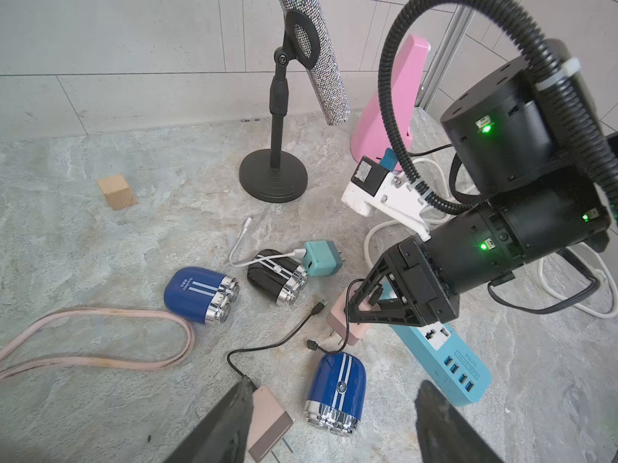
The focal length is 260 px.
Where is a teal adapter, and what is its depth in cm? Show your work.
Position in the image: (320, 258)
Edges: (302, 259), (341, 257)
Apparent span = sqrt((341 - 302)^2 + (259 - 257)^2) = 39 px
True span: about 5.5 cm
Distance = focal length * true span / apparent span = 260 * 5.5 / 39 = 36.7 cm
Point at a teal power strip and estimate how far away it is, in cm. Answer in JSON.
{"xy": [443, 360], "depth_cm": 30.9}
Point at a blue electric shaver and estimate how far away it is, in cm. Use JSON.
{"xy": [338, 386], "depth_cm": 26.4}
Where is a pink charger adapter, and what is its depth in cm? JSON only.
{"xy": [339, 323], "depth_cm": 31.2}
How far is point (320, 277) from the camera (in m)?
0.367
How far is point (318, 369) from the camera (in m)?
0.279
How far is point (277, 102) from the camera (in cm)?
35.3
